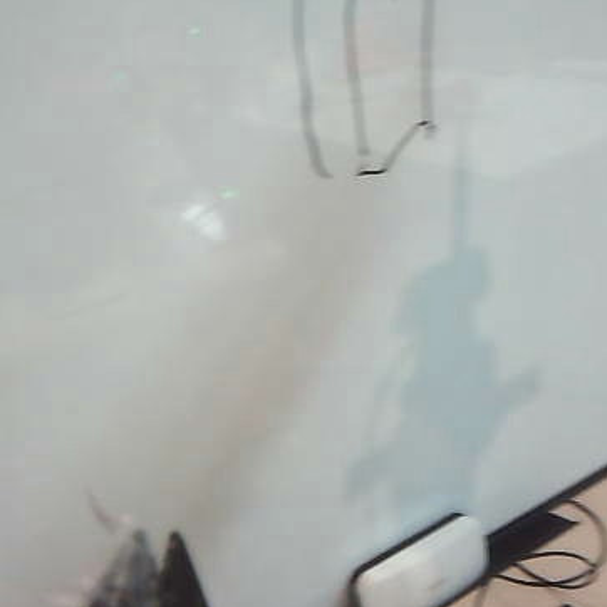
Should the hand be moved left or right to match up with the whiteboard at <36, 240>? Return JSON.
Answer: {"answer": "left"}
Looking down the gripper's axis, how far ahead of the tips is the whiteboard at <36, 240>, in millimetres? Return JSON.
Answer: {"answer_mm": 339}
